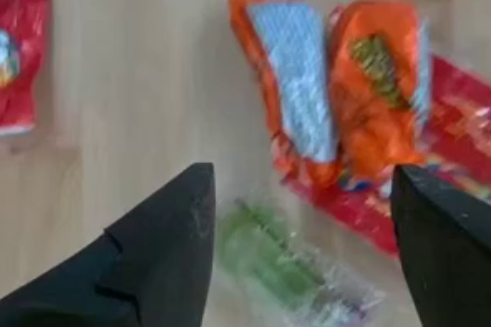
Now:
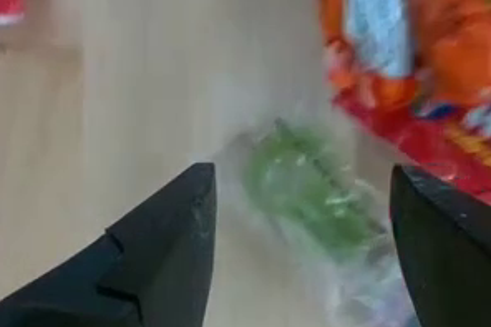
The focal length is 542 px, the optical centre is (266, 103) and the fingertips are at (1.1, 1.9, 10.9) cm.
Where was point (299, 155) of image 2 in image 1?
[255, 226]
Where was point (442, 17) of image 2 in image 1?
[355, 115]
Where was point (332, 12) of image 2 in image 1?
[274, 115]
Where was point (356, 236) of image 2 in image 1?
[302, 288]
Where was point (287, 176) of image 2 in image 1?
[247, 243]
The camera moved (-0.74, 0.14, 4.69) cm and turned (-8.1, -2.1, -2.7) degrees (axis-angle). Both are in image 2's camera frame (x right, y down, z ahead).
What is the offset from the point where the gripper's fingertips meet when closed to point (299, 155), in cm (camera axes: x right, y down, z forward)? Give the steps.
Same point in image 1: (255, 226)
Lens distortion: small
Without the rotation = (255, 226) rotated by (8.1, 2.1, 2.7) degrees = (271, 147)
Disparity in x = 271 − 299 = -28 px
Pixels from centre = 271 − 266 = 5 px
Depth = (focal length × move right − pixels from centre × move ahead) ÷ disparity = (542 × (-0.74) − 5 × 4.69) ÷ (-28) = (-401.08 − 23.45) ÷ (-28) = -424.53 ÷ (-28) = 15.2 cm
Right of the camera = (x − centre x) × depth ÷ focal length = (299 − 266) × 15.2 ÷ 542 = 0.9 cm
Down from the camera = (y − centre y) × depth ÷ focal length = (155 − 103) × 15.2 ÷ 542 = 1.5 cm
Offset = (right, down, depth) − fingertips = (0.9, 1.5, 15.2) − (1.1, 1.9, 10.9) = (-0.2, -0.4, 4.3) cm
Would closing now pinch that exact spot? no
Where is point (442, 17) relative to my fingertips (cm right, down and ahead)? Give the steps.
Same point in image 1: (355, 115)
Lens distortion: small
Without the rotation = (355, 115) rotated by (8.1, 2.1, 2.7) degrees = (377, 43)
Disparity in x = 377 − 442 = -65 px
Pixels from centre = 377 − 266 = 111 px
Depth = (focal length × move right − pixels from centre × move ahead) ÷ disparity = (542 × (-0.74) − 111 × 4.69) ÷ (-65) = (-401.08 − 520.59) ÷ (-65) = -921.67 ÷ (-65) = 14.2 cm
Right of the camera = (x − centre x) × depth ÷ focal length = (442 − 266) × 14.2 ÷ 542 = 4.6 cm
Down from the camera = (y − centre y) × depth ÷ focal length = (17 − 103) × 14.2 ÷ 542 = -2.3 cm
Offset = (right, down, depth) − fingertips = (4.6, -2.3, 14.2) − (1.1, 1.9, 10.9) = (3.5, -4.2, 3.3) cm
Would closing now pinch that exact spot? no
